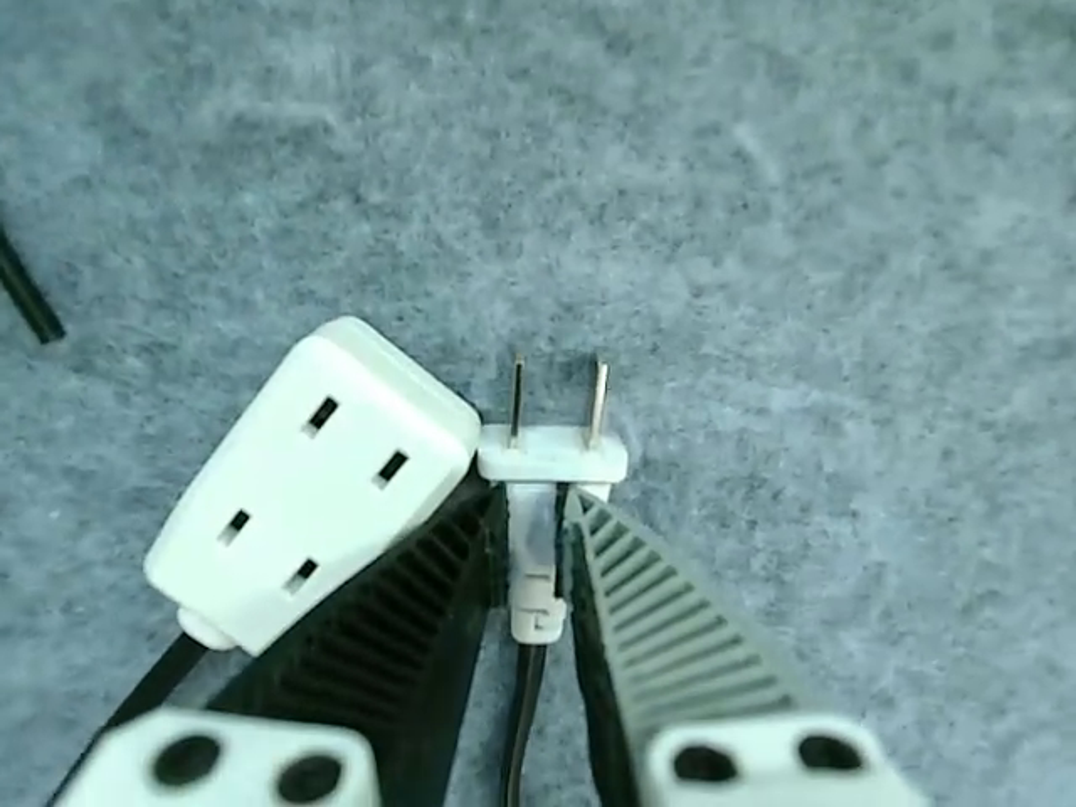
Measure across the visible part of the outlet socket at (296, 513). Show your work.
Physical span: about 5.4 cm
Opposite edges: (197, 639), (416, 364)
Span in the image = sqrt((416 - 197)^2 + (639 - 364)^2) = 352 px
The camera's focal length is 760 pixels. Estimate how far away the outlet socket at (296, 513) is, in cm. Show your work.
Depth = focal length * physical span / span in the image = 760 * 5.4 / 352 = 11.7 cm
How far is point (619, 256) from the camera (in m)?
0.115
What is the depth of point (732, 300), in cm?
11.8
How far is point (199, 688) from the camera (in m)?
0.134
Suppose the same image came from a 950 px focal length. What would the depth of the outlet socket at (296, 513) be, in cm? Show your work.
Depth = focal length * physical span / span in the image = 950 * 5.4 / 352 = 14.6 cm
